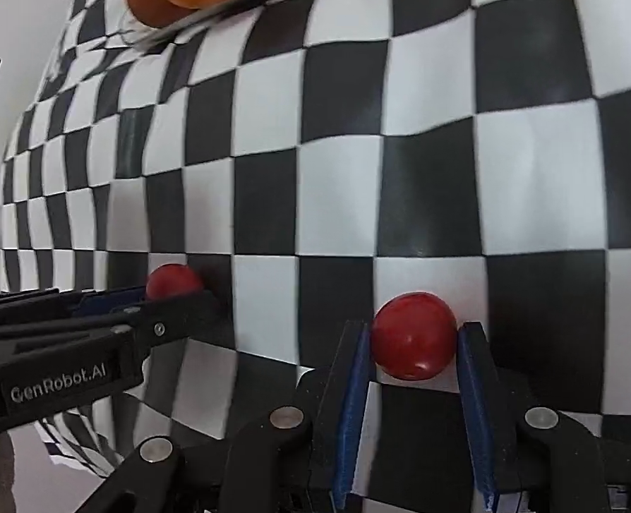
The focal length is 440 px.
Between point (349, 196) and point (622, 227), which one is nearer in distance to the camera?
point (622, 227)

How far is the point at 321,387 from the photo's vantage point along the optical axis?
96 mm

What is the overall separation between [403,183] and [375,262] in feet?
0.095

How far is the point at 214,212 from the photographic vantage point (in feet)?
0.669

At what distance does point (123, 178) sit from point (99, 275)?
2.75 inches

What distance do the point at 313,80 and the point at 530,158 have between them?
0.099 m

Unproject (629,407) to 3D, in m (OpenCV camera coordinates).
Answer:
(0.081, 0.043, 0.089)

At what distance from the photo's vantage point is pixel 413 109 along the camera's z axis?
5.70 inches

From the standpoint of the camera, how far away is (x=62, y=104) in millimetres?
303

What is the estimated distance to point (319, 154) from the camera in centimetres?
16.8

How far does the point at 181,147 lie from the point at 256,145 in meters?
0.057

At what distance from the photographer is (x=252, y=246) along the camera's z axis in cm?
18.8

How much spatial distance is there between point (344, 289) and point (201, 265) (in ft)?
0.280

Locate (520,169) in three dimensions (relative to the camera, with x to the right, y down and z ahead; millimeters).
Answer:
(60, -25, 116)

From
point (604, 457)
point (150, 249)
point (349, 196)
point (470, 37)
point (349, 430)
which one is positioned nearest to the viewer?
point (604, 457)

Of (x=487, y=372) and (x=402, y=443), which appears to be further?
(x=402, y=443)

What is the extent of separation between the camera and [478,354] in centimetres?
9.9

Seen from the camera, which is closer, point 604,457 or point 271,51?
point 604,457

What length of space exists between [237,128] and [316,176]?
0.179 feet

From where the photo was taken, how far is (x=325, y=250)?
0.164 m

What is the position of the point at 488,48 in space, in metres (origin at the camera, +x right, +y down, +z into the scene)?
(0.055, -0.070, 0.125)

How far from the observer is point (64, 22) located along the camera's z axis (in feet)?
1.288

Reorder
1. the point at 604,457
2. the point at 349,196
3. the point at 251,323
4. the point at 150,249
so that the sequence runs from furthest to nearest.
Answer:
the point at 150,249 > the point at 251,323 > the point at 349,196 > the point at 604,457
